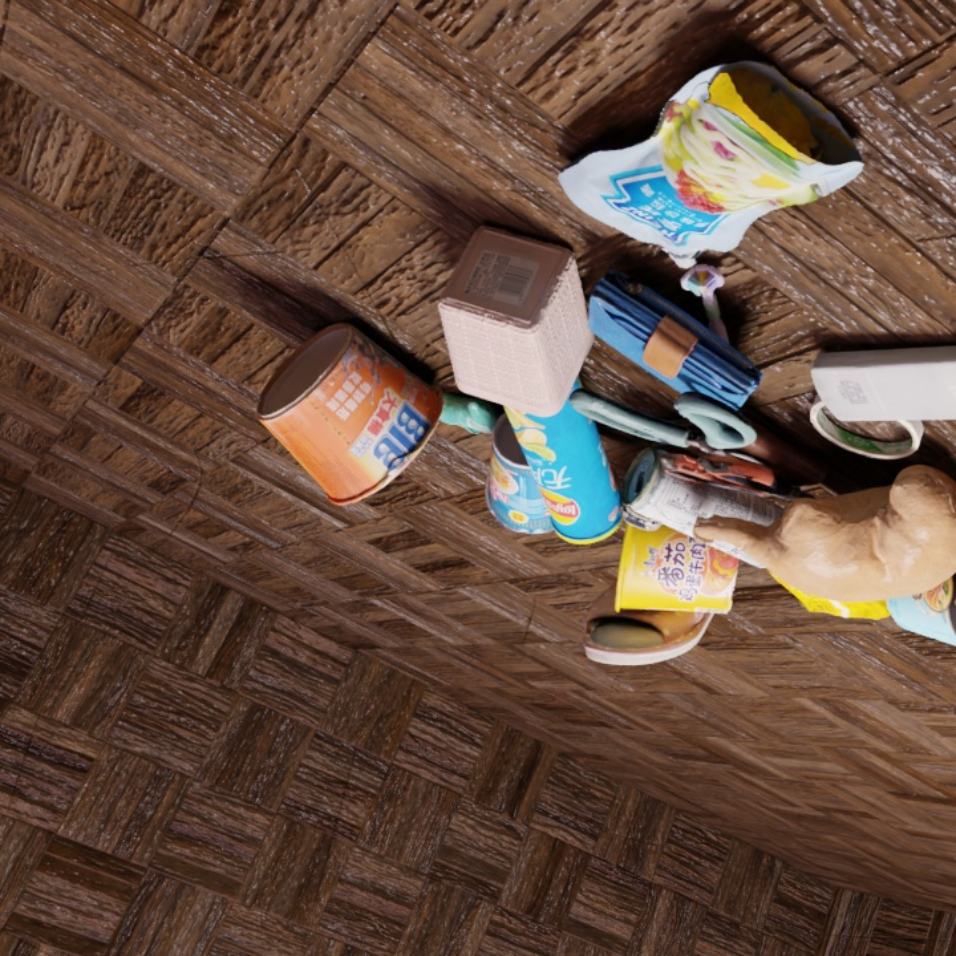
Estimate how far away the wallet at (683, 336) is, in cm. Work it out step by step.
Edge pixels: (592, 291), (749, 397)
Real size ≈ 13.8 cm
Apparent size = √((749 - 592)² + (397 - 291)²) = 189 px
Focal length ≈ 1220 px
Depth = focal length · real size / apparent size = 1220 · 13.8 / 189 = 89.1 cm
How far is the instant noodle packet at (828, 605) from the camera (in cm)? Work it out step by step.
Edge pixels: (775, 581), (887, 607)
Real size ≈ 11.4 cm
Apparent size = √((887 - 775)² + (607 - 581)²) = 115 px
Depth = focal length · real size / apparent size = 1220 · 11.4 / 115 = 120.9 cm
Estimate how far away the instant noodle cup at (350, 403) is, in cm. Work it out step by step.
Edge pixels: (291, 355), (405, 469)
Real size ≈ 15.2 cm
Apparent size = √((405 - 291)² + (469 - 355)²) = 161 px
Depth = focal length · real size / apparent size = 1220 · 15.2 / 161 = 115.2 cm
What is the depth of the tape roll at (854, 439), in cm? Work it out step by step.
Edge pixels: (809, 420), (920, 444)
Real size ≈ 8.6 cm
Apparent size = √((920 - 809)² + (444 - 420)²) = 114 px
Depth = focal length · real size / apparent size = 1220 · 8.6 / 114 = 92.0 cm
